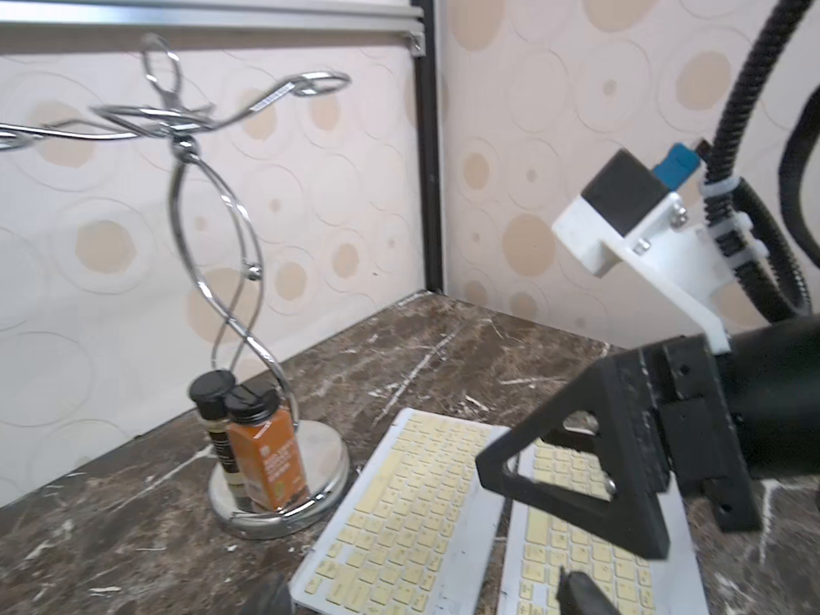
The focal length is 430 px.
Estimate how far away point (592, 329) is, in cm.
74.4
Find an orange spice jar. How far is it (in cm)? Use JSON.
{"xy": [262, 430], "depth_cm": 36.3}
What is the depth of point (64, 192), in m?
0.46
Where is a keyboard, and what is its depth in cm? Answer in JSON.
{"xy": [391, 570], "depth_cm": 36.1}
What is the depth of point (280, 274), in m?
0.68
